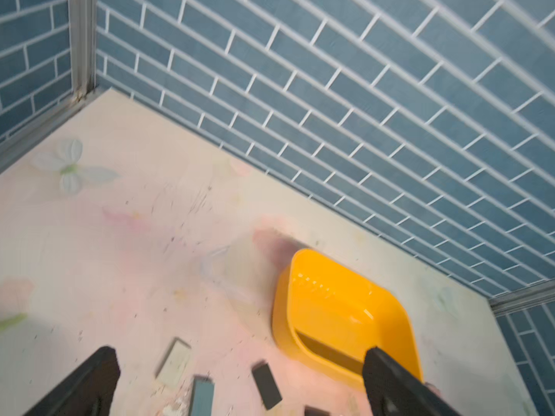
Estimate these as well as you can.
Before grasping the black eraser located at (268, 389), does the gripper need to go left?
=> No
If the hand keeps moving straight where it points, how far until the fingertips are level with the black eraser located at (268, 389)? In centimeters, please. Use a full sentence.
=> The remaining forward travel before the fingers are even with the black eraser located at (268, 389) is 13.5 centimeters.
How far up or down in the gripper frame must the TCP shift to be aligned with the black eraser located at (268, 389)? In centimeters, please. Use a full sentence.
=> The end-effector-frame vertical offset from the gripper line to the black eraser located at (268, 389) comes out to 27.9 centimeters down.
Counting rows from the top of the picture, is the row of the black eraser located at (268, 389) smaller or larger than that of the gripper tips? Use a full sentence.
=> The row number is larger for the black eraser located at (268, 389).
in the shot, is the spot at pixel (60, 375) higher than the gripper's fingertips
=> No.
